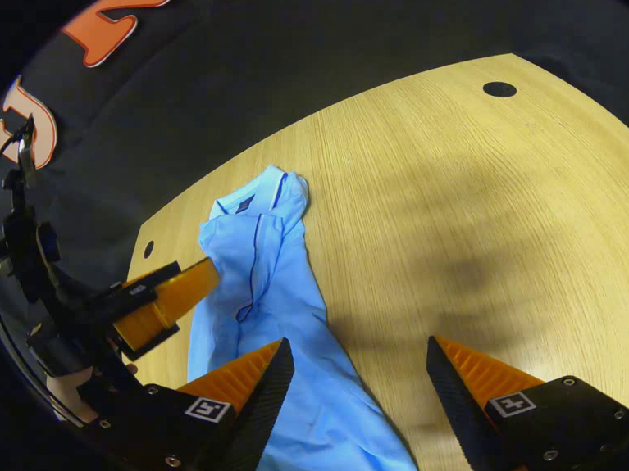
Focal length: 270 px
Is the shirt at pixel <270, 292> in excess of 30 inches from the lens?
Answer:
no
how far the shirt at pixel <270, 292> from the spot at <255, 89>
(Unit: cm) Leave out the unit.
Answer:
38.6
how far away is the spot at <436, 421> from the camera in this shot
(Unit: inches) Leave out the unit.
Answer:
5.7
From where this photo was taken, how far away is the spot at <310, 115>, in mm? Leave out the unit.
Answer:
474
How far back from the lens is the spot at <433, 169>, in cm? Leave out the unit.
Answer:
26.4
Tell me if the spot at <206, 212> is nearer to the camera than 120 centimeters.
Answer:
yes
